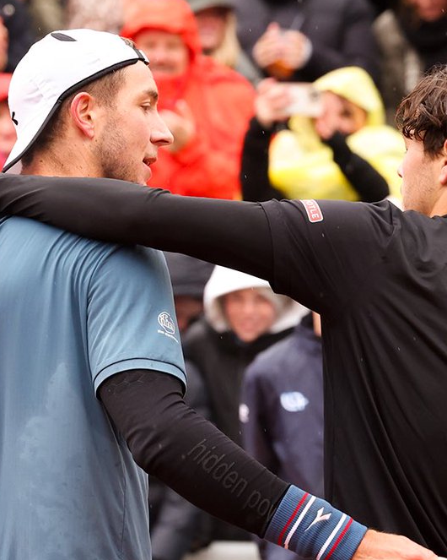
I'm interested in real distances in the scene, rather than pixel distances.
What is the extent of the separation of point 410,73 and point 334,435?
9.83m

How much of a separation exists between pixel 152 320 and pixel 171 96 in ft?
29.1

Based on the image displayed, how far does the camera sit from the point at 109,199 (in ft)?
14.8

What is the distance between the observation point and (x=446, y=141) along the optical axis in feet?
14.9

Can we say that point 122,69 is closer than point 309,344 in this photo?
Yes

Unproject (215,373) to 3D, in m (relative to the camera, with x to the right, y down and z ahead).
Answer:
(-0.04, 0.43, 12.92)

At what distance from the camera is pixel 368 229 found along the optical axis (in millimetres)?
4341

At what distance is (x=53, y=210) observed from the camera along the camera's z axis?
454cm

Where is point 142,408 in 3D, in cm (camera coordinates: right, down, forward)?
(-12, 19, 427)

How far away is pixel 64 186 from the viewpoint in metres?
4.59

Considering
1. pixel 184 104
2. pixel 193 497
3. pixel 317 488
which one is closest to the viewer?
pixel 193 497

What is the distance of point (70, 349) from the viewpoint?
14.6ft

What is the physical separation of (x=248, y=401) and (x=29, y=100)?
236 inches

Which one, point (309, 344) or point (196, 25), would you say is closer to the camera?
point (309, 344)

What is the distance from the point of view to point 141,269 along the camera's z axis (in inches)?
179

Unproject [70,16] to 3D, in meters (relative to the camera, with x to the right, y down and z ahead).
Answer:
(-0.83, -1.43, 15.35)

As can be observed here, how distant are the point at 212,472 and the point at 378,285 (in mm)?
389

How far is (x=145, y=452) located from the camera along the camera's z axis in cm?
421

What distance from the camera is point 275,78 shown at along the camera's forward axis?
1429 cm

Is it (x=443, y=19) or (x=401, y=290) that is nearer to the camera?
(x=401, y=290)

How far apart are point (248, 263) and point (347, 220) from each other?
169 mm

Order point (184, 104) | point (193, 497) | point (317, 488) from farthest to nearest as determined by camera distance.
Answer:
point (184, 104), point (317, 488), point (193, 497)

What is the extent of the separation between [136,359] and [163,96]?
8924 millimetres
